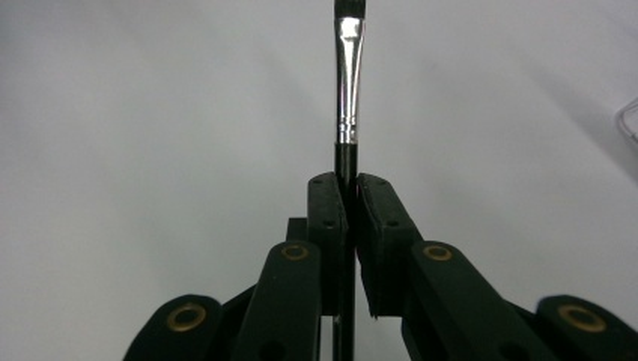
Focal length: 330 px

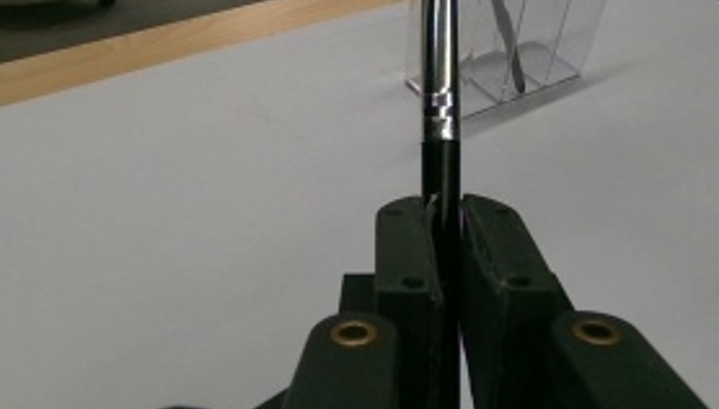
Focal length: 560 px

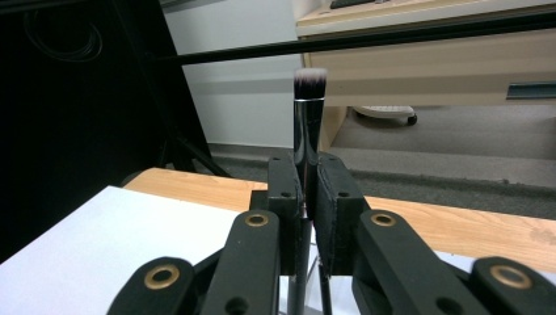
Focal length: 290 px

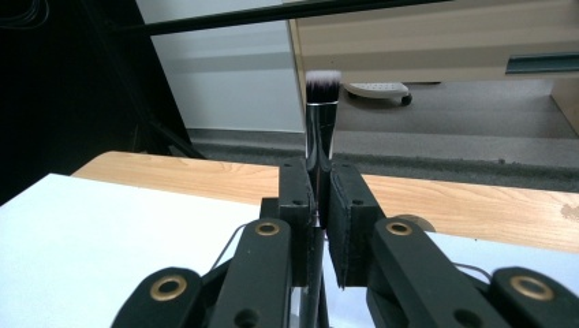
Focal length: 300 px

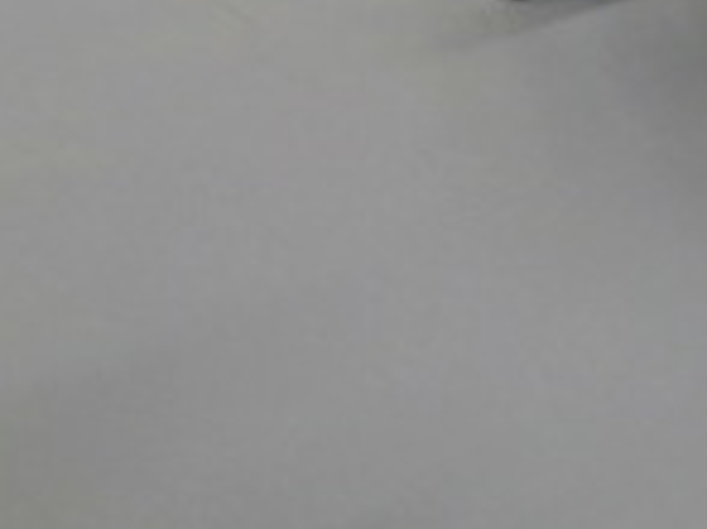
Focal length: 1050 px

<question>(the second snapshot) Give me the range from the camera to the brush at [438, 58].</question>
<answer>I'd estimate 92 mm.</answer>
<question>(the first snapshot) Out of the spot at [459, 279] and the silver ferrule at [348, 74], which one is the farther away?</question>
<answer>Probably the silver ferrule at [348, 74].</answer>
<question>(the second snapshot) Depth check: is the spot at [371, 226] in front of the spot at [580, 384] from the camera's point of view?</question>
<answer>no</answer>
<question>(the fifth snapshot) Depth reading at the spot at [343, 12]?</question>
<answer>Roughly 367 mm.</answer>
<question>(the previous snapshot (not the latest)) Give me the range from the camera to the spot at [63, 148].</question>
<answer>1245 mm from the camera.</answer>
